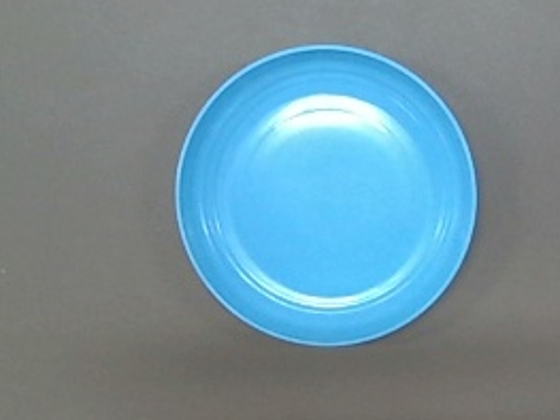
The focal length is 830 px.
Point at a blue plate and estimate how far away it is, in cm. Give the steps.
Pixel: (328, 182)
Edge pixels: (326, 45), (326, 344)
Size in the image = 344 - 45 = 299 px
True size ~ 19.7 cm
Depth = focal length * true size / size in the image = 830 * 19.7 / 299 = 54.7 cm
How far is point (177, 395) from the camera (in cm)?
58.2
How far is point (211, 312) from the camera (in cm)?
57.6
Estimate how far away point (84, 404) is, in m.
0.583
